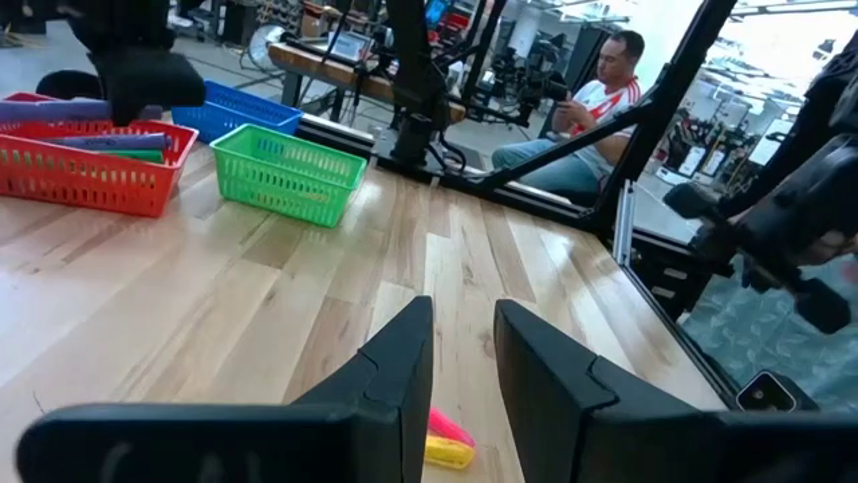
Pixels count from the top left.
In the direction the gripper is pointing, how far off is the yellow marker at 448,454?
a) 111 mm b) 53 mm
a
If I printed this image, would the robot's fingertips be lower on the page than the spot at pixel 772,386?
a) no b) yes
a
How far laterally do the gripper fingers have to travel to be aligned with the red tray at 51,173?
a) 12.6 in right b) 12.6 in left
b
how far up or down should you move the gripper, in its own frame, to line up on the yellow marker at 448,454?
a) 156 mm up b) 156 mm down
b
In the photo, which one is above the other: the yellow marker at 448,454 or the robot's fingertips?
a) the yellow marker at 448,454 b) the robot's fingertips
b
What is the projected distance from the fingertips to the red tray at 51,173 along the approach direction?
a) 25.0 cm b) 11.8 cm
a
